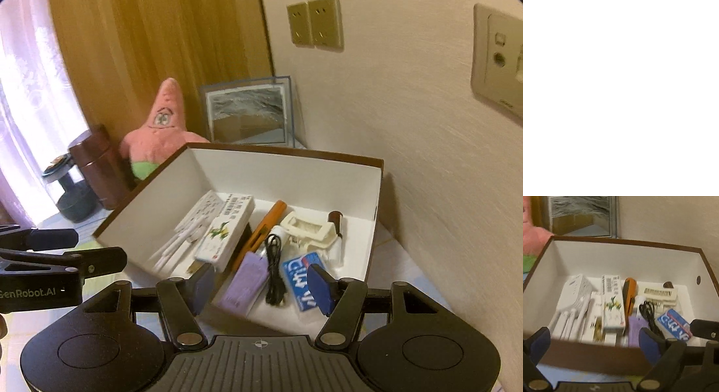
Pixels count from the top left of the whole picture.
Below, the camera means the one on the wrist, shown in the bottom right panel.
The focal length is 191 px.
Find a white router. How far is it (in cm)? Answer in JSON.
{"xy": [575, 293], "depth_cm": 36.7}
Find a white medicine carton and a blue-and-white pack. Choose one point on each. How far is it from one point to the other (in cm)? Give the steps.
White medicine carton: at (612, 306), depth ≈ 32.9 cm
Blue-and-white pack: at (673, 323), depth ≈ 33.3 cm
Offset in the image plane ≈ 12.3 cm
Depth offset = 33.3 − 32.9 = 0.4 cm
Distance = √(offset in the image plane² + depth offset²) = √(12.3² + 0.4²) = 12.3 cm
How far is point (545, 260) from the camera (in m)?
0.378
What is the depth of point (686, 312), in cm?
39.1
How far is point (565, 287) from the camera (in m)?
0.405
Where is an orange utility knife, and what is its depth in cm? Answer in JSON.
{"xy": [629, 295], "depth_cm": 38.9}
